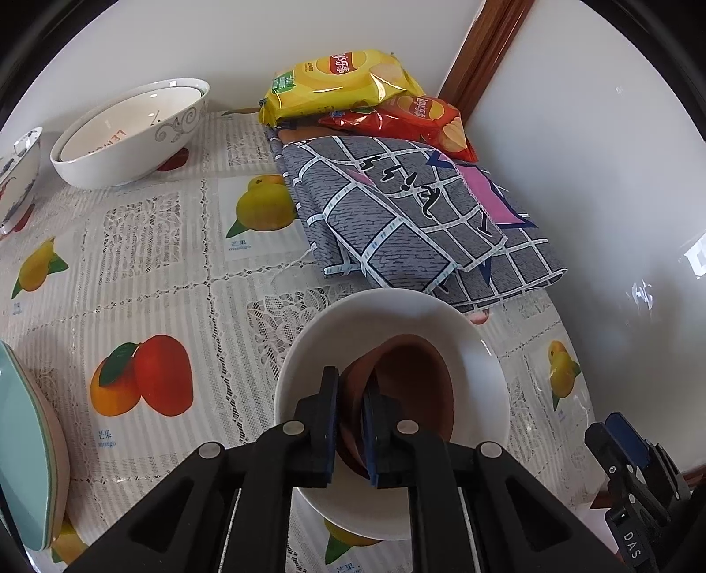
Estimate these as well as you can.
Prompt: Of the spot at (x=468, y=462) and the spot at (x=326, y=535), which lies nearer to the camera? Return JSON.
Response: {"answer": "spot at (x=468, y=462)"}

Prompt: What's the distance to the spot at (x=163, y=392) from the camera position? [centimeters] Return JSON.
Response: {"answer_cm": 13.2}

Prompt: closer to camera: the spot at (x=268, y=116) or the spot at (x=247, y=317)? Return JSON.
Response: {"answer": "spot at (x=247, y=317)"}

